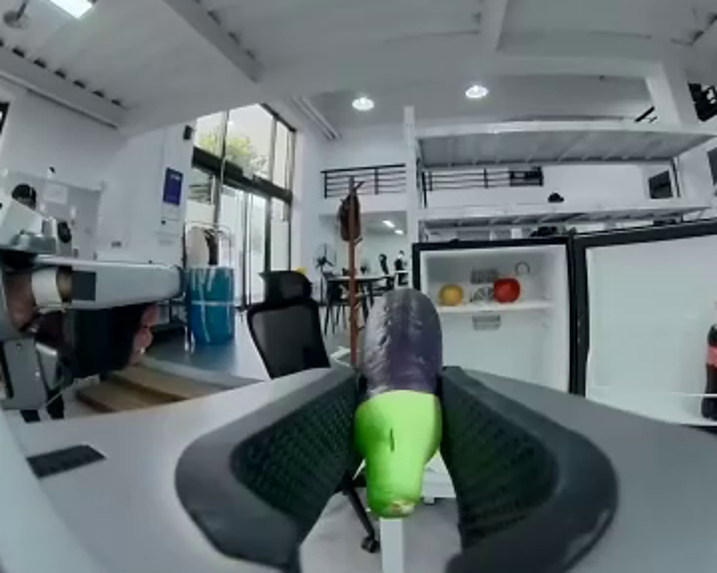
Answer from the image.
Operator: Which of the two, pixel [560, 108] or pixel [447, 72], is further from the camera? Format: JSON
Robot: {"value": "pixel [560, 108]"}
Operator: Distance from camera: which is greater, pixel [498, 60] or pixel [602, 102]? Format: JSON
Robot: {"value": "pixel [602, 102]"}
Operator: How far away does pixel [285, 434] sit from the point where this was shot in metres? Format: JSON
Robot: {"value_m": 0.08}
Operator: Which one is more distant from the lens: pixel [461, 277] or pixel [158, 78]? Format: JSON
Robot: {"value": "pixel [158, 78]"}
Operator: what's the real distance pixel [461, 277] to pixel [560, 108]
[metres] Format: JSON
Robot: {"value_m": 5.13}
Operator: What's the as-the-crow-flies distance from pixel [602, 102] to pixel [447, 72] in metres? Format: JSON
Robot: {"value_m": 4.19}
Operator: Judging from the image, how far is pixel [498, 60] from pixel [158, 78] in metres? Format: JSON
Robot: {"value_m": 2.99}
